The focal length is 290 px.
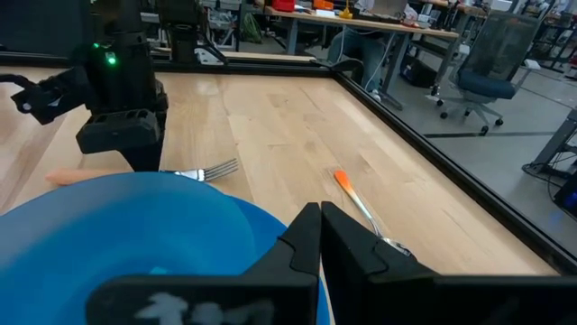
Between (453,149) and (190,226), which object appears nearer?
(190,226)

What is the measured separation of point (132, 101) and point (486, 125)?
337.4 cm

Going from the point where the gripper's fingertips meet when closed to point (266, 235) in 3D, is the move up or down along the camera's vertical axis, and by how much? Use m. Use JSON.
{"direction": "down", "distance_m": 0.050}

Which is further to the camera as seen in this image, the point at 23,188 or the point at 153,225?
the point at 23,188

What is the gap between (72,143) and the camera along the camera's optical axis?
1.228ft

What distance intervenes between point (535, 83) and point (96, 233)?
5868mm

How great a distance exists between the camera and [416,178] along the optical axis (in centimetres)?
42.9

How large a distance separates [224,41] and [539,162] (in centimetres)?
267.1

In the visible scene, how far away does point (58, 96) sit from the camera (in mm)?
254

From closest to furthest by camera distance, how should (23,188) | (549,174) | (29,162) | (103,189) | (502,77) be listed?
(103,189)
(23,188)
(29,162)
(549,174)
(502,77)

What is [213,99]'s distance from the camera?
54.3cm

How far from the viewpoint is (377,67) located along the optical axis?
286.0cm

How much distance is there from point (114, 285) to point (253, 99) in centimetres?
55.6

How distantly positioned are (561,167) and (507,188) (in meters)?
0.740

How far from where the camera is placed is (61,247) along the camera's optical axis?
0.216 m

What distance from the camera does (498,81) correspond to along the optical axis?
2.503 metres

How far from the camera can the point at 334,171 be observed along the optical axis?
16.20 inches

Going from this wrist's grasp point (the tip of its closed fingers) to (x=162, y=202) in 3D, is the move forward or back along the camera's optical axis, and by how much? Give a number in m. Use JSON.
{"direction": "forward", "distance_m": 0.138}

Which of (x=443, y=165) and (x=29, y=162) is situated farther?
(x=443, y=165)

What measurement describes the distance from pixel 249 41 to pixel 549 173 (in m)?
3.182

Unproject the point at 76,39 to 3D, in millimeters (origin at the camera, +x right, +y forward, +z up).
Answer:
(-138, 185, 80)

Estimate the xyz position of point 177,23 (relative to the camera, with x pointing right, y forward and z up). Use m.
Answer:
(-0.230, 0.585, 0.284)

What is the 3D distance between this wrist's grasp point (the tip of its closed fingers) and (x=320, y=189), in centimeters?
26.8

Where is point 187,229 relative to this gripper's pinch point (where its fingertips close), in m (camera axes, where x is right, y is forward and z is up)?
(-0.097, 0.136, -0.038)

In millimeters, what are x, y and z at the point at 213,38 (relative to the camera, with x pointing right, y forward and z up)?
(-533, 1999, 860)

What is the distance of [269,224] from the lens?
11.27 inches

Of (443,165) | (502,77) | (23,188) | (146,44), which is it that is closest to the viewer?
(146,44)
